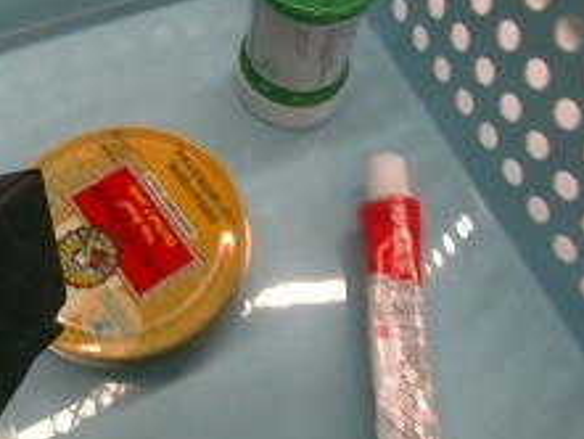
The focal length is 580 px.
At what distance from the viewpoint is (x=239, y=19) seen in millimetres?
229

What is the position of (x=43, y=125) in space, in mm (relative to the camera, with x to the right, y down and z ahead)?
(-86, -32, 201)

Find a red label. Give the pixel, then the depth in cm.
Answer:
(141, 239), 16.1 cm

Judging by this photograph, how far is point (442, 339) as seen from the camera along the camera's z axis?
0.181 m

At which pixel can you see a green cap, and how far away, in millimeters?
(305,14), 163 millimeters

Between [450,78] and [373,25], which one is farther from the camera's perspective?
[373,25]

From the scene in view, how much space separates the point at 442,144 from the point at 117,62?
0.124 m

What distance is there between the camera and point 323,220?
0.195 m

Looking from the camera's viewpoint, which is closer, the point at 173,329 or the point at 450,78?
the point at 173,329

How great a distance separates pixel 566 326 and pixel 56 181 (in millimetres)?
165

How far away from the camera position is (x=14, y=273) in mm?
74

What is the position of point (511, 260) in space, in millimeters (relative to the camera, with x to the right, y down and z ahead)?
(76, 14, 195)

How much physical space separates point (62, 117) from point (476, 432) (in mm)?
172

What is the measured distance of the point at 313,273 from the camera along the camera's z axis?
18.6cm

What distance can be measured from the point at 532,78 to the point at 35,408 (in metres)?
0.171

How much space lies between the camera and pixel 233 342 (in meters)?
0.174

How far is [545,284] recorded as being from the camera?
0.618 ft

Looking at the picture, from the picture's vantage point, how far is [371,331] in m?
0.162

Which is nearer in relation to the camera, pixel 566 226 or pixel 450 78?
pixel 566 226
